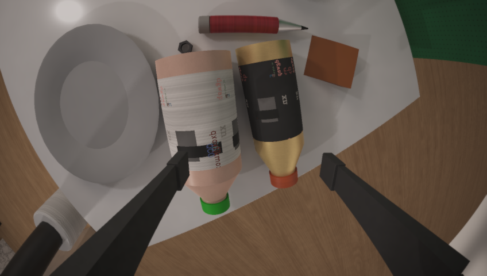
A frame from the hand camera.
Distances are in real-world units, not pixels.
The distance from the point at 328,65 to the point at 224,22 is 12cm.
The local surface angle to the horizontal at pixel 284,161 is 24 degrees.
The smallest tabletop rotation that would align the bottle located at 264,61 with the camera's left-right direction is 79 degrees.
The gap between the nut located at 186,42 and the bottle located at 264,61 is 4cm.
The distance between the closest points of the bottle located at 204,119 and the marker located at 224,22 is 2cm.
